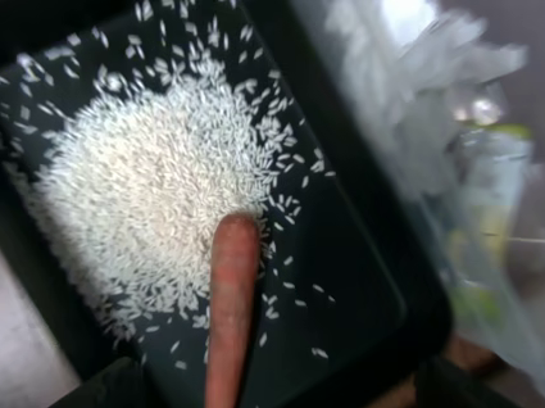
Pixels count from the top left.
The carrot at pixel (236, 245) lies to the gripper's left.
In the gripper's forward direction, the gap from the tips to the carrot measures 12.6 cm.
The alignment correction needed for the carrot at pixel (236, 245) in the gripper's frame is 2.2 cm to the left and 3.3 cm down.
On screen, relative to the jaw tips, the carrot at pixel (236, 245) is higher.
